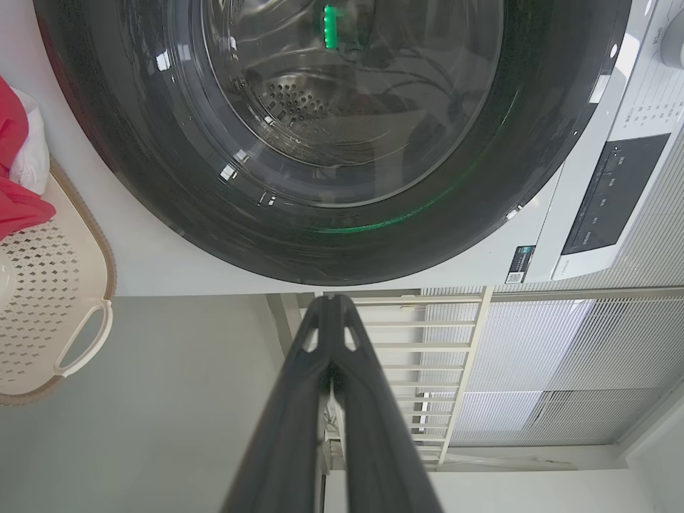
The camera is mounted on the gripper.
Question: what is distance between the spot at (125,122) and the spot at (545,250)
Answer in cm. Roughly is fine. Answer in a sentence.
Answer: The direct distance between the spot at (125,122) and the spot at (545,250) works out to 49 centimeters.

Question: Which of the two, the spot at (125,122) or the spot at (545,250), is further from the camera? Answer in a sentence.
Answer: From the camera's viewpoint, the farther of the spot at (125,122) and the spot at (545,250) is the spot at (545,250).

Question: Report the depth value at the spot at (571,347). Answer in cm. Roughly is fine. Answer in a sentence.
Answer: The spot at (571,347) lies at roughly 136 centimeters from the camera.

